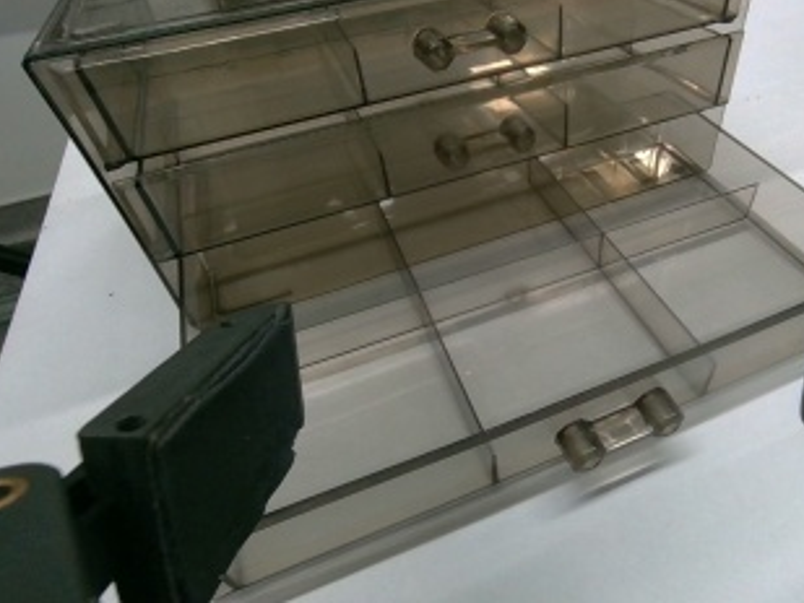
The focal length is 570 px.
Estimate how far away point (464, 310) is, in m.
0.21
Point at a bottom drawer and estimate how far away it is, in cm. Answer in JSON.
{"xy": [610, 271], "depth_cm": 22.5}
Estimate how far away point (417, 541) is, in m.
0.15
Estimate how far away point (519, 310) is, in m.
0.21
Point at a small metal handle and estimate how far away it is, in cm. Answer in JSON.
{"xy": [651, 417], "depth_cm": 15.8}
